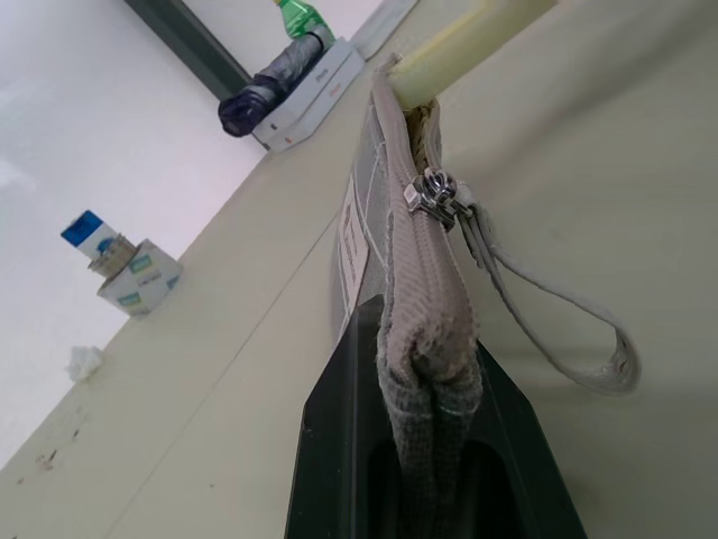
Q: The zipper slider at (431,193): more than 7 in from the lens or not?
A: no
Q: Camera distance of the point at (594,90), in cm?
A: 21.9 cm
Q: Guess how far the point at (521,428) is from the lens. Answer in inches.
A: 2.5 in
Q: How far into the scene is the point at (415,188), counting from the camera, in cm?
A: 8.3 cm
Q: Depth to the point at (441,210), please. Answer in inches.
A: 3.1 in
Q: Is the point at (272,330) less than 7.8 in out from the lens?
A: no
